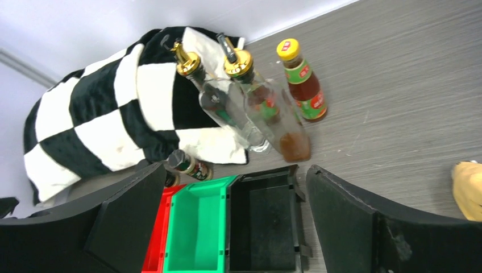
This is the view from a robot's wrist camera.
**Question:** Would moving the gripper 4 centimetres in its pointing direction leave it still before the green tray at x=196, y=231?
(A) Yes (B) No
**Answer:** (A)

**Question:** Would moving the gripper 2.4 centimetres in its pointing direction leave it still before the black tray at x=266, y=248?
(A) No (B) Yes
**Answer:** (B)

**Question:** Would moving the gripper 30 centimetres in its pointing direction leave it still before the gold pourer at x=188, y=59?
(A) Yes (B) No
**Answer:** (B)

**Question:** what sideways move puts the gripper in line with the green tray at x=196, y=231?
(A) right by 8.2 centimetres (B) left by 8.2 centimetres
**Answer:** (B)

**Question:** Should the jaws be shifted right to match up with the gold pourer at x=188, y=59?
(A) No (B) Yes
**Answer:** (A)

**Question:** Camera view: the black tray at x=266, y=248 left or right of the gripper?
(A) right (B) left
**Answer:** (A)

